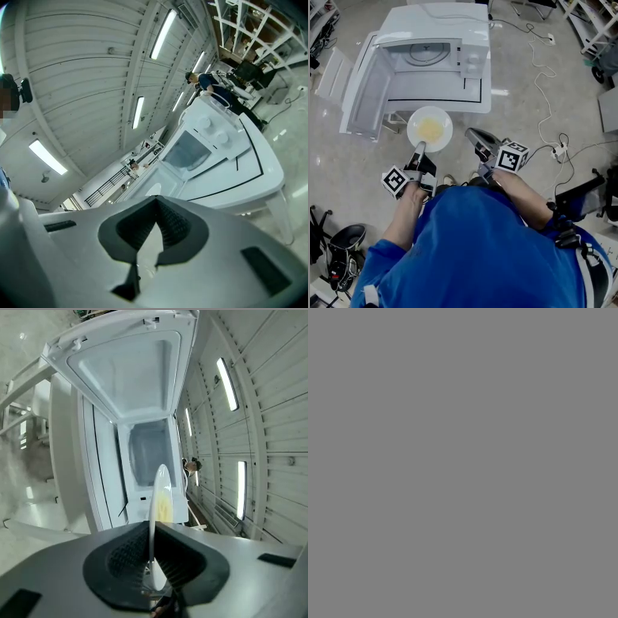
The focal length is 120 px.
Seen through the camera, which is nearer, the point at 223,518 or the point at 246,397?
the point at 246,397

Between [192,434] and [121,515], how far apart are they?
438.6 cm

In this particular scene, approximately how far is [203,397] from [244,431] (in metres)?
1.88

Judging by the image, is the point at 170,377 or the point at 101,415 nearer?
the point at 170,377

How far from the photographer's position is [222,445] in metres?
3.08

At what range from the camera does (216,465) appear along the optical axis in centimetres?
348.4

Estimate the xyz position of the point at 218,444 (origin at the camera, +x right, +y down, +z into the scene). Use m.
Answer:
(1.924, -0.592, 3.330)

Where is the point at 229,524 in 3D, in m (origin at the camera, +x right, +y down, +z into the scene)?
(2.023, 1.590, 2.682)

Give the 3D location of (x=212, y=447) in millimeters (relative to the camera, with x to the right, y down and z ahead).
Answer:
(1813, -514, 3482)

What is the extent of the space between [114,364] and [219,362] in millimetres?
2904

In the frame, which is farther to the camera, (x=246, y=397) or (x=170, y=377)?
(x=246, y=397)

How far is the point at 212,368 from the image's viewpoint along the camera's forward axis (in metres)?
2.48

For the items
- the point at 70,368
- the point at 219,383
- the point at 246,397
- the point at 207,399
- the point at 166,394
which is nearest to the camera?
the point at 70,368

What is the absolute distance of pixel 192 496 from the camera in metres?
4.58

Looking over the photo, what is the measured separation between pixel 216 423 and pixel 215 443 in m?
0.60

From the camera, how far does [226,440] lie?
2.85m

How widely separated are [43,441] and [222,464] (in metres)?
3.81

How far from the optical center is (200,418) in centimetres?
384.0

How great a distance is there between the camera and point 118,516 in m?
0.41

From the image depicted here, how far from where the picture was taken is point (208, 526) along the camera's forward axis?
11.449 feet

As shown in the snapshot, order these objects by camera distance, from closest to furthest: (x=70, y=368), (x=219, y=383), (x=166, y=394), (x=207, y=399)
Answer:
1. (x=70, y=368)
2. (x=166, y=394)
3. (x=219, y=383)
4. (x=207, y=399)

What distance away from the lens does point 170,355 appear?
0.19 m

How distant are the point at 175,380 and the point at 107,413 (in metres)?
0.23
